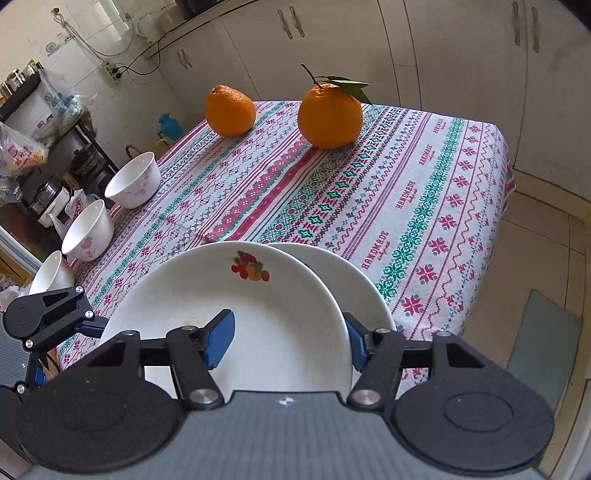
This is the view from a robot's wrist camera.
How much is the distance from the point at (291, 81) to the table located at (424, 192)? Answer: approx 1.100 m
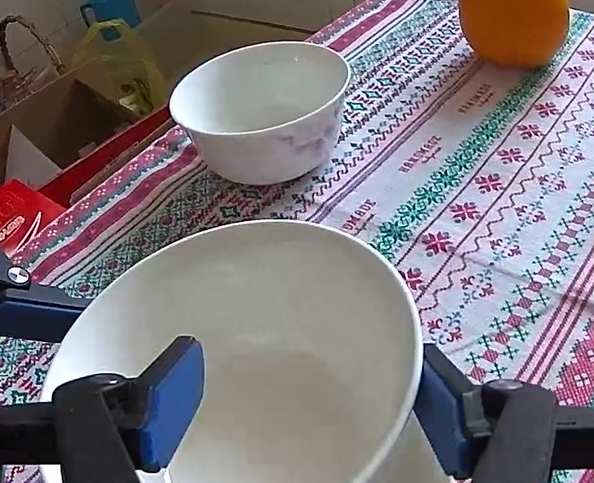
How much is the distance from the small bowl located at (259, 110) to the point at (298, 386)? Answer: approx 0.267 m
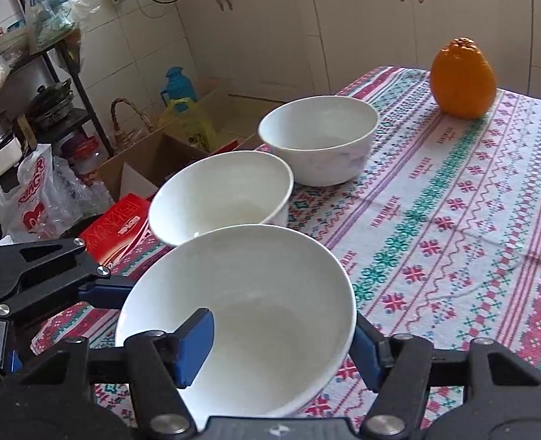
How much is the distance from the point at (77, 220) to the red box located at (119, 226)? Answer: approx 0.544 m
